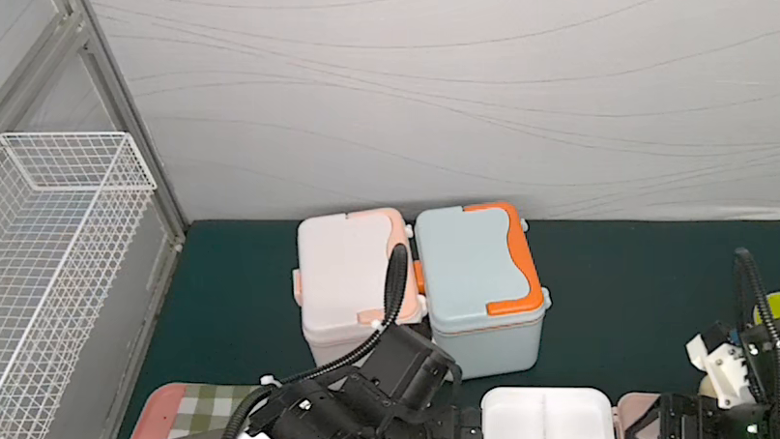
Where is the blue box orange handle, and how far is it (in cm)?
(492, 303), 93.3 cm
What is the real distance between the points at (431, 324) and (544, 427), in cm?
20.3
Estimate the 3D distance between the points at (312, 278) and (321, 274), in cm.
1.4
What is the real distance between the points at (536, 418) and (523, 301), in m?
0.16
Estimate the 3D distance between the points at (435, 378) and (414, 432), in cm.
7.4
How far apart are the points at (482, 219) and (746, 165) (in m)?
0.48
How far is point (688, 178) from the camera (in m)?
1.21
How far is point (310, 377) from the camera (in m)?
0.58
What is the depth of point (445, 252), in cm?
99.5
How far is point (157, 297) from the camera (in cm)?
119.8
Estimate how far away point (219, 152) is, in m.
1.16
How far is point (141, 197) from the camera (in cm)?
79.8
